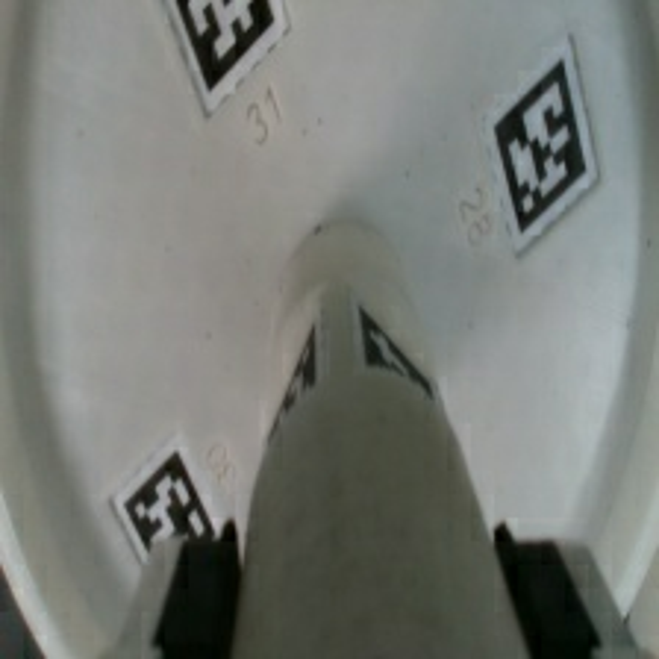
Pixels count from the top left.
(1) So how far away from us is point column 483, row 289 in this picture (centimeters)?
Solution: 13.5 centimeters
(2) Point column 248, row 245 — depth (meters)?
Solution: 0.126 meters
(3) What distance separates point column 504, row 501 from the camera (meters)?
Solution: 0.150 meters
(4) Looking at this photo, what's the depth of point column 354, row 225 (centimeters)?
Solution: 12.7 centimeters
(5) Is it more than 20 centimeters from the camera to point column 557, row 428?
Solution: nope
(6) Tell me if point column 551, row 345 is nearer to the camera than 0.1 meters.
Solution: nope
